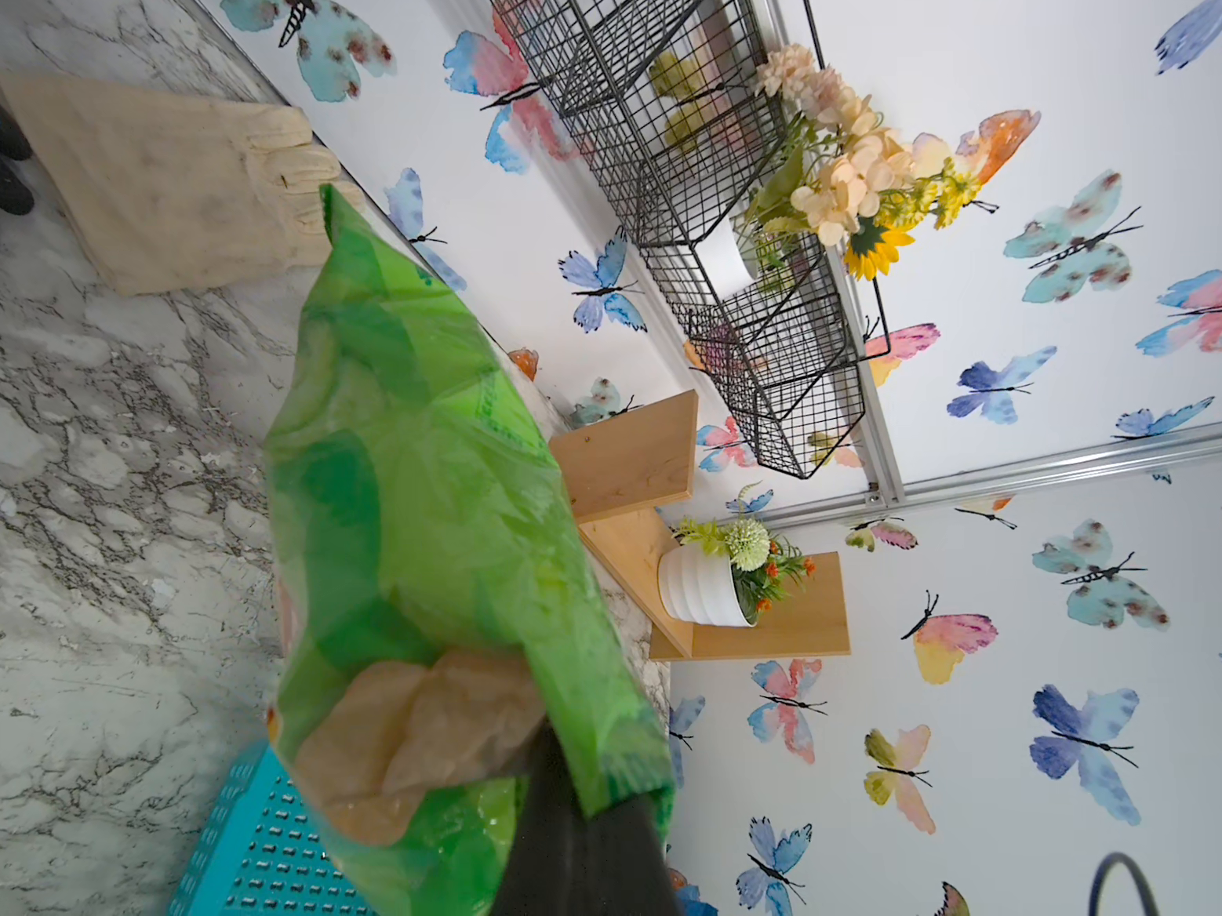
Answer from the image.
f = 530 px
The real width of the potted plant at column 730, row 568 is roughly 137 mm.
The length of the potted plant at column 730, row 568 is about 213 mm.
